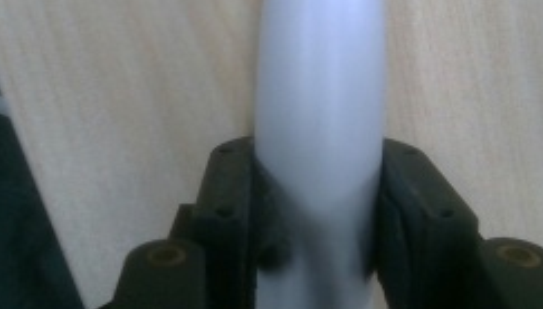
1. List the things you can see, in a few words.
Black gripper fingers, long white object, pale wooden surface, dark area at left
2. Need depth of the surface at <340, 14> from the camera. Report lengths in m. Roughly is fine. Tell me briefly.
Roughly 0.08 meters.
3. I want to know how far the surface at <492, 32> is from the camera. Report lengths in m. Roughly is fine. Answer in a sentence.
The depth is 0.12 meters.
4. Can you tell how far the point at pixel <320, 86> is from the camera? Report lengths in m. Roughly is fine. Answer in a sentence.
It's roughly 0.08 meters from the lens.
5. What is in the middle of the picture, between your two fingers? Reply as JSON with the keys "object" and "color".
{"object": "smooth, rounded, elongated object", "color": "white"}
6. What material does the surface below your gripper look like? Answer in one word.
Wood
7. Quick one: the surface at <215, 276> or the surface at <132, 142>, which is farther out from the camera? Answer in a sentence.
The surface at <132, 142> is deeper.
